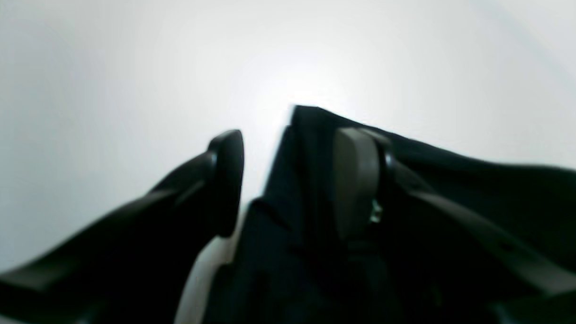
What's the straight distance from the spot at pixel <573, 29> over to the spot at pixel <458, 121>? Use centimeters.

13.7 cm

what is distance between the spot at pixel <257, 58> and the spot at pixel <37, 191>
Use centimeters.

17.6 cm

Please determine how far apart the spot at pixel <321, 95> and the spot at pixel <488, 151> are. Use centimeters.

12.1 cm

Looking at this photo, what's the depth of the spot at pixel <257, 58>? Use centimeters.

19.6 cm

